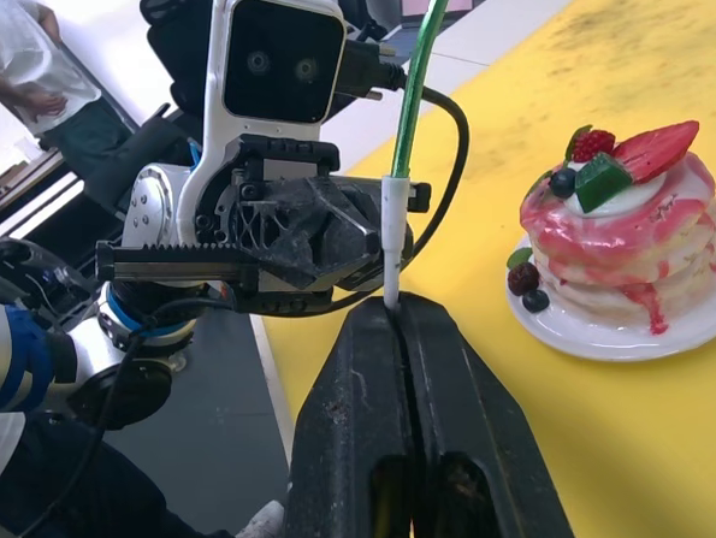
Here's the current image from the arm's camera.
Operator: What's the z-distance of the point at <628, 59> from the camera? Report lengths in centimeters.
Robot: 40.6 centimetres from the camera.
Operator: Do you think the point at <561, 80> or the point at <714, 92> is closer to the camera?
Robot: Looks like the point at <714, 92>.
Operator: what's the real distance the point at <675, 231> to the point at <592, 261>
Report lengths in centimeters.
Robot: ~3.4 centimetres
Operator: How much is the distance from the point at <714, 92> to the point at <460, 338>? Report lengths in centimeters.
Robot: Close to 36.7 centimetres.
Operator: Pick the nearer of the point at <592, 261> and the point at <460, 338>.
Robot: The point at <460, 338> is nearer the lens.
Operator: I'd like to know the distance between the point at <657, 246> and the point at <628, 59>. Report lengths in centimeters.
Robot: Straight line: 28.9 centimetres.
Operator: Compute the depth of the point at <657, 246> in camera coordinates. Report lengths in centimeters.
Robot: The point at <657, 246> sits about 20.1 centimetres away.
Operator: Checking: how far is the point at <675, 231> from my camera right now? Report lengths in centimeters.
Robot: About 19.9 centimetres.
